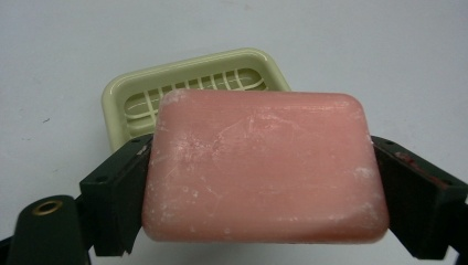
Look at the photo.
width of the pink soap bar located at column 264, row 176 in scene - 0.048 m
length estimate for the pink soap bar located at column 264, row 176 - 0.072 m
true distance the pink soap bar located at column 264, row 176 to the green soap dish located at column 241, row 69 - 0.131 m
